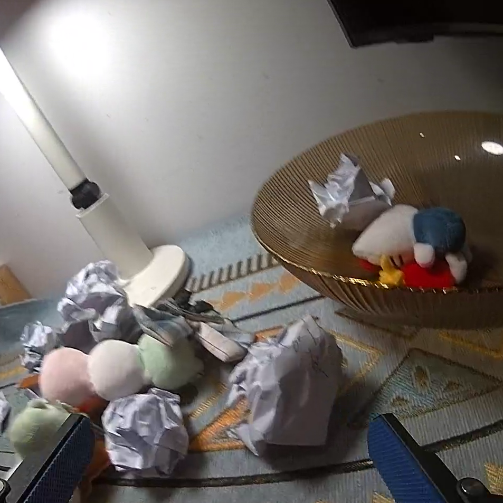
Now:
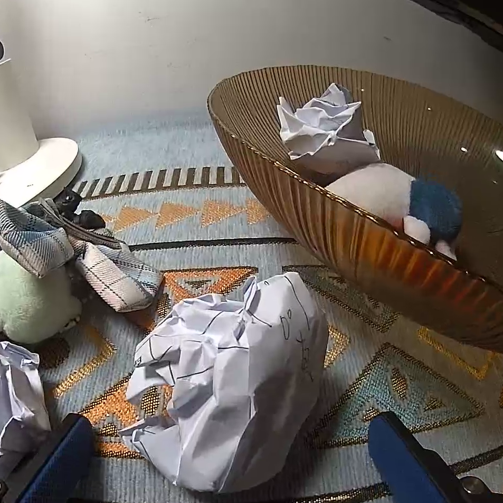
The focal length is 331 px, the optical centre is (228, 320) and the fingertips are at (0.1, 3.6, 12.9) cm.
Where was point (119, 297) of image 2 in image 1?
[224, 353]
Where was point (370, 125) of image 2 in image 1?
[382, 173]
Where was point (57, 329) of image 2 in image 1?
[188, 379]
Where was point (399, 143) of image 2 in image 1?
[407, 176]
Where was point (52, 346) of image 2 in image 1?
[186, 390]
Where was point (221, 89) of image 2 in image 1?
[263, 192]
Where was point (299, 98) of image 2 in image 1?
[325, 174]
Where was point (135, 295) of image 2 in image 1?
[235, 350]
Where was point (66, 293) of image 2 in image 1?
[192, 356]
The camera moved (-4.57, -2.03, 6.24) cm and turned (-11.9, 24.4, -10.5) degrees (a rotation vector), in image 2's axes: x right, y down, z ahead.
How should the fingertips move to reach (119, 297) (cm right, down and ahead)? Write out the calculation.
In image 1: (224, 353)
Lens distortion: too large to triangulate
Estimated depth ~ 13.6 cm
Right of the camera ~ -4.7 cm
Down from the camera ~ -1.0 cm
From the fingertips = (right, down, depth) - fingertips = (-4.7, -1.0, 13.6) - (0.1, 3.6, 12.9) = (-4.8, -4.6, 0.7) cm
Is that point where the fingertips would close? no
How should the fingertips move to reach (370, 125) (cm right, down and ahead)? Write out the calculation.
In image 1: (382, 173)
Lens distortion: too large to triangulate
Estimated depth ~ 21.9 cm
Right of the camera ~ 11.7 cm
Down from the camera ~ -16.1 cm
From the fingertips = (right, down, depth) - fingertips = (11.7, -16.1, 21.9) - (0.1, 3.6, 12.9) = (11.6, -19.7, 9.0) cm
Is that point where the fingertips would close? no
